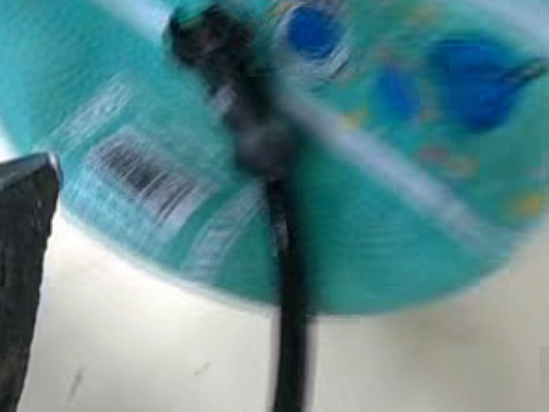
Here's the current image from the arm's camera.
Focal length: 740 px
In the real scene, the spot at pixel column 77, row 167 and the spot at pixel column 293, row 225 are separated by 2 inches, point to point.
Measured from the camera, the spot at pixel column 424, row 287 is 6 inches away.
From the viewpoint of this photo, the spot at pixel column 225, row 229 is 7 inches away.
